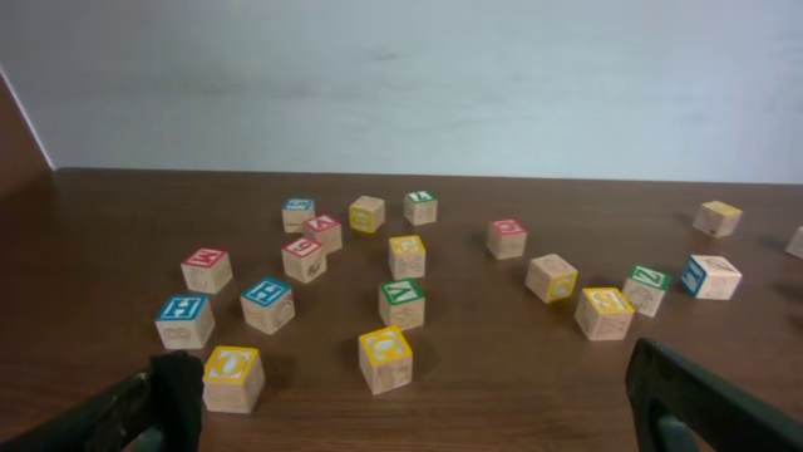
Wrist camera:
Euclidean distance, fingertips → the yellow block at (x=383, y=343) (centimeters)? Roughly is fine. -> 20 centimeters
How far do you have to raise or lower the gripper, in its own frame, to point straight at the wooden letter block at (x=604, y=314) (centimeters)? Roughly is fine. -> down: 13 centimeters
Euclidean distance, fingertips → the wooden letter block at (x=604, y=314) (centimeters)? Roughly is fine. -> 28 centimeters
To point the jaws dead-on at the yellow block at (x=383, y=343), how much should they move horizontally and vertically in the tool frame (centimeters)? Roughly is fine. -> left: 1 centimeter / down: 13 centimeters
